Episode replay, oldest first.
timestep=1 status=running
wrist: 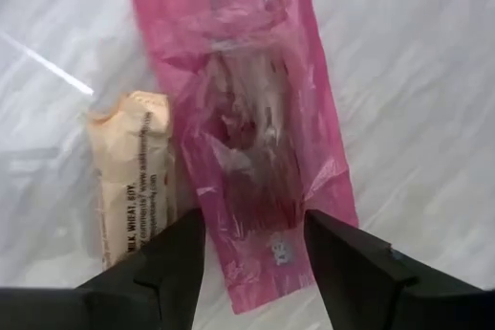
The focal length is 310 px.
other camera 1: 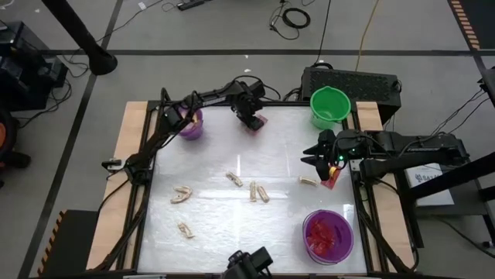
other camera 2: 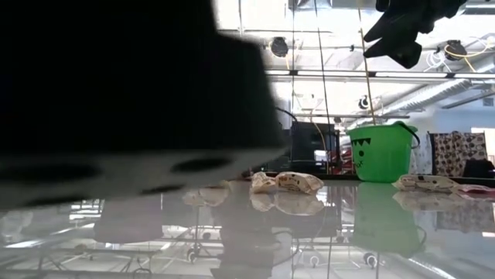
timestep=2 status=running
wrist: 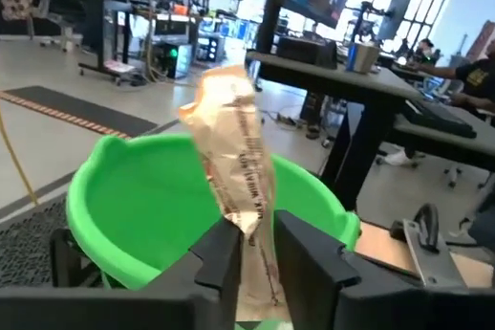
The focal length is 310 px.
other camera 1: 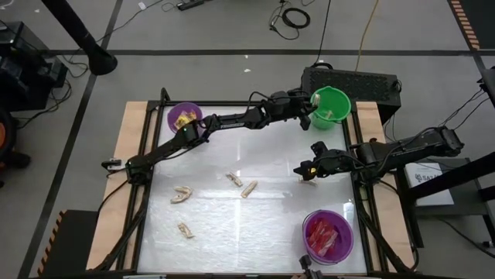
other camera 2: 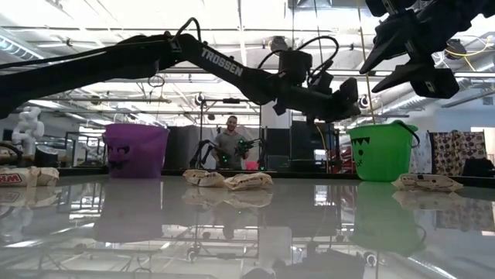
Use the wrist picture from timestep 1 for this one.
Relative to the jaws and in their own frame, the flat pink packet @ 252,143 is 0.00 m to the left, 0.03 m up and 0.00 m back.
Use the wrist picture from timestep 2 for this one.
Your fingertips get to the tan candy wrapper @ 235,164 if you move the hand 0.01 m to the left, 0.03 m up and 0.01 m back.
